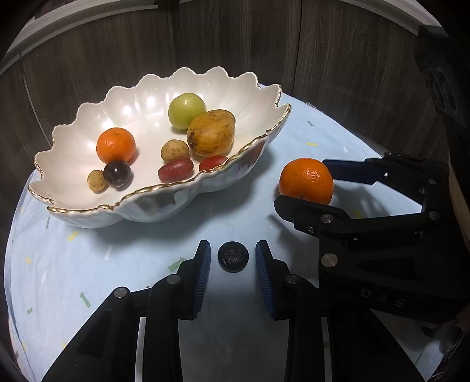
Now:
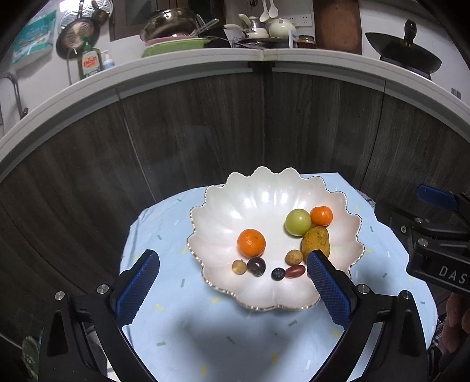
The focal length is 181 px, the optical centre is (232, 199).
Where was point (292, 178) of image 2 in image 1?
[185, 77]
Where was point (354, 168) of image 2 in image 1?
[279, 77]
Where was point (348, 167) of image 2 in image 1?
[271, 77]
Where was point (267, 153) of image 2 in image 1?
hidden
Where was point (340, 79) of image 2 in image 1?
out of view
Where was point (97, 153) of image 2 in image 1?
out of view
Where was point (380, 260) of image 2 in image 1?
[333, 154]
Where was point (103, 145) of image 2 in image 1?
out of view
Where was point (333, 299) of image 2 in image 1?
on the gripper
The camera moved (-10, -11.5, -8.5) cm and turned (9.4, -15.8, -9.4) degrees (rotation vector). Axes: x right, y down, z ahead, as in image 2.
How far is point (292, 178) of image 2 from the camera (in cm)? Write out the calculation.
Match in image 1: (185, 77)
Lens distortion: too large to triangulate
Depth by eye ≈ 35.8 cm
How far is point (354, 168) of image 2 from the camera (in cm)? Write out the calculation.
Match in image 1: (279, 77)
Lens distortion: too large to triangulate
Depth by eye ≈ 41.9 cm
